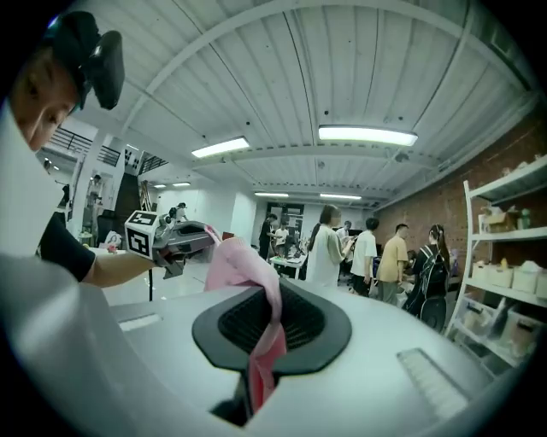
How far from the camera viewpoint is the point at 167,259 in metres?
0.223

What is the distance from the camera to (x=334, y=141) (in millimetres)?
1878

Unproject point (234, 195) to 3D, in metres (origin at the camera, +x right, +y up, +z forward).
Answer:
(-1.314, 0.658, 4.042)

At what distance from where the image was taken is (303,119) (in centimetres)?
155.4

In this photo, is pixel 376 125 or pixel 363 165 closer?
pixel 376 125

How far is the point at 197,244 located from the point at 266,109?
6.377 feet

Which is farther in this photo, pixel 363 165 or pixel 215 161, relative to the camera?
pixel 215 161

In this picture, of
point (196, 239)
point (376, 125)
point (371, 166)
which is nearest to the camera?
point (196, 239)

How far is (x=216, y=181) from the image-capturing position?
13.980 ft

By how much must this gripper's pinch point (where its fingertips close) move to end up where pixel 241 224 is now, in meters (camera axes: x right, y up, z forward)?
(-1.190, -0.284, 4.367)

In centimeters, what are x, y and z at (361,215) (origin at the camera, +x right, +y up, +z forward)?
(335.4, -0.6, 452.9)

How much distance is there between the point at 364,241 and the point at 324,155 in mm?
1529

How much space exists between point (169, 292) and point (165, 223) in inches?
95.36

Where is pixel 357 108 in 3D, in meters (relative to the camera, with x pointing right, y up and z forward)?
(1.016, 1.319, 1.161)

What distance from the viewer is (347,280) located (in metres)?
3.393

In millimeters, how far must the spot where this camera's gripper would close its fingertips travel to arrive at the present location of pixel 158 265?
273

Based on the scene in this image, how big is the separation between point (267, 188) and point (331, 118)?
3328 mm

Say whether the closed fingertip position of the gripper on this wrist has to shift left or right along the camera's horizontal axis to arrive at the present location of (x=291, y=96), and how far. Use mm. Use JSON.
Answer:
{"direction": "right", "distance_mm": 204}

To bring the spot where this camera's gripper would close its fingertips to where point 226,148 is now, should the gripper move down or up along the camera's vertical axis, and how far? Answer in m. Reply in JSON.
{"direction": "up", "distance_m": 1.110}

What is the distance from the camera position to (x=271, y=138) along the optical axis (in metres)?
2.090

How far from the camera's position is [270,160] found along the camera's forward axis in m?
2.890

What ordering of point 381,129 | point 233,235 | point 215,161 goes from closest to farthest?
point 381,129 < point 215,161 < point 233,235

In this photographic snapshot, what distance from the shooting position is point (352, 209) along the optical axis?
15.312 ft

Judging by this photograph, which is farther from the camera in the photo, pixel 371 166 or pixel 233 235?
pixel 233 235

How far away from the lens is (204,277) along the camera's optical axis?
100.21 inches

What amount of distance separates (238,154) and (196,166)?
144.3 centimetres

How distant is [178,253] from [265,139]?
7.895 ft
